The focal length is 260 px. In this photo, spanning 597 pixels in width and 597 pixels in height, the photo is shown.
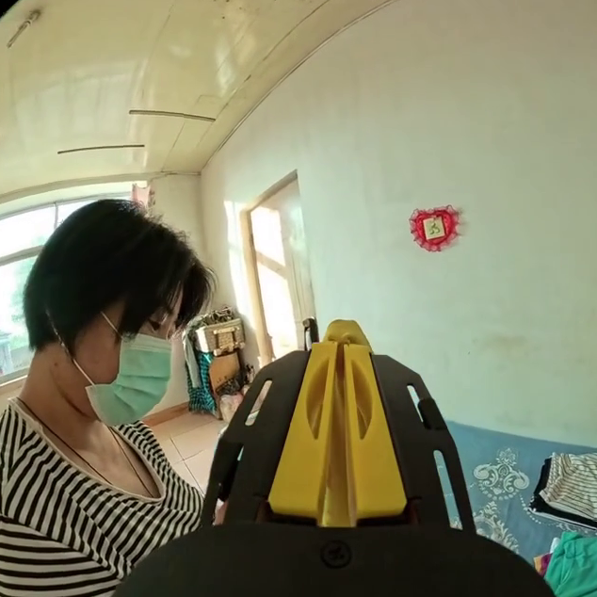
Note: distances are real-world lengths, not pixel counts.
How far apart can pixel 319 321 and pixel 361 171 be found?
1317 mm

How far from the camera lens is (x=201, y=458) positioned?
2.461m

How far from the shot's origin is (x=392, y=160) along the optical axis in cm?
165.3

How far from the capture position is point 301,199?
7.989 ft

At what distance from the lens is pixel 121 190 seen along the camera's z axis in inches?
145.50

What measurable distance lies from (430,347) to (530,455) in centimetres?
92.2

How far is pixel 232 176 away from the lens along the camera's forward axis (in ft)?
11.517

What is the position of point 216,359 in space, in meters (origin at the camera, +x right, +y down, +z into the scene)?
(-1.161, 0.801, 3.535)

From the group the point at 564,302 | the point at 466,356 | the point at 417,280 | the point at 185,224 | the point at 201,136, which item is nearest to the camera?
the point at 564,302

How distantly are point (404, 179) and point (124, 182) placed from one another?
4.228 meters

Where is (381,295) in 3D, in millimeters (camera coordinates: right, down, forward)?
(597, -36, 1851)

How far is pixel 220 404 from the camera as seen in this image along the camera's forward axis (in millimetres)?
3431

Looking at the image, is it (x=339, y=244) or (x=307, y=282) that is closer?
(x=339, y=244)

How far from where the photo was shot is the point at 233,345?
3521mm

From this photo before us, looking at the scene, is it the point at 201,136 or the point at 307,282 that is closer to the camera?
the point at 307,282

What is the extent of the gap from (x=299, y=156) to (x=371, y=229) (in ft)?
3.659

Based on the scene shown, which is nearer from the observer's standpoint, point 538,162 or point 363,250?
point 538,162

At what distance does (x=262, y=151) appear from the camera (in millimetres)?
2870

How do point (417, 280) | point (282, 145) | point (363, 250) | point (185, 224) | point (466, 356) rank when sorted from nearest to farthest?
1. point (466, 356)
2. point (417, 280)
3. point (363, 250)
4. point (282, 145)
5. point (185, 224)

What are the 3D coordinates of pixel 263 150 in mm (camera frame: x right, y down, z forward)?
(-439, -1706, 2854)

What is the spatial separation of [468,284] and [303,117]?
2128 mm

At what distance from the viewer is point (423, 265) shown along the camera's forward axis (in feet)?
5.149

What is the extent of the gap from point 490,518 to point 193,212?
5.122m
